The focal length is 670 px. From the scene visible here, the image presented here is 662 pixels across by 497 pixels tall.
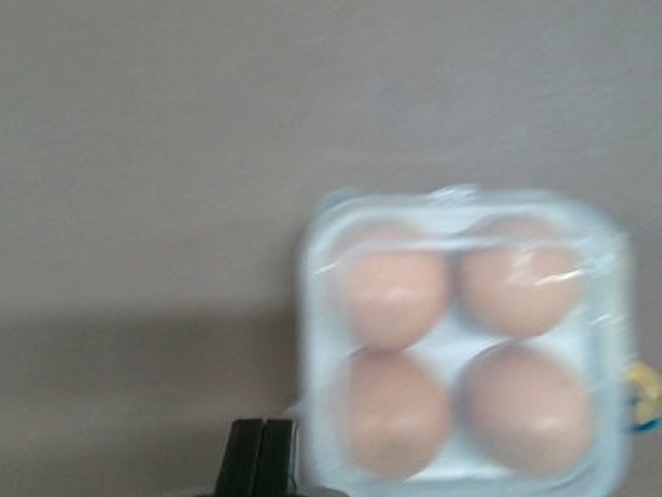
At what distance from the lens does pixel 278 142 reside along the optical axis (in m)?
0.261

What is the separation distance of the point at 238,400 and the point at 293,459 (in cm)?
12.3

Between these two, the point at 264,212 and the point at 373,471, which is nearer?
the point at 373,471

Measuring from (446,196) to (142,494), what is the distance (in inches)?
6.57

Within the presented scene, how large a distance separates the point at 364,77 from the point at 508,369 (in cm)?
12.1

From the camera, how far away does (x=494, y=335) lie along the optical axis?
22.7cm

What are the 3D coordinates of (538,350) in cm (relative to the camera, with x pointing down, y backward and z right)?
(3.3, -22.5, 6.8)

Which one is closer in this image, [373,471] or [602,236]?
[373,471]

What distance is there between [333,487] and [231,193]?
0.374ft

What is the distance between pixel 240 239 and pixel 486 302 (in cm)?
9.9

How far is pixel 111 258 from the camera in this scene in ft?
0.862

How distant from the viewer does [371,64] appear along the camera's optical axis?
25.9cm

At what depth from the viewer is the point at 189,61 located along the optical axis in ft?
0.848

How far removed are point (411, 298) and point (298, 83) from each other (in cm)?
10.2

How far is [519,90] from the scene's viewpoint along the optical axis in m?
0.260

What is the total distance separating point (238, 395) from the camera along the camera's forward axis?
0.872 ft

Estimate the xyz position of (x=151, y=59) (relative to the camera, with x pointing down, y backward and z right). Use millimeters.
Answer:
(-75, -258, -71)

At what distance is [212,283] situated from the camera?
26.3 centimetres

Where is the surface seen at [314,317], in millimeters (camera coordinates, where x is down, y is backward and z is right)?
(24, -234, -6)

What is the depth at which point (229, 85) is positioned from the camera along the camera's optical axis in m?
0.259
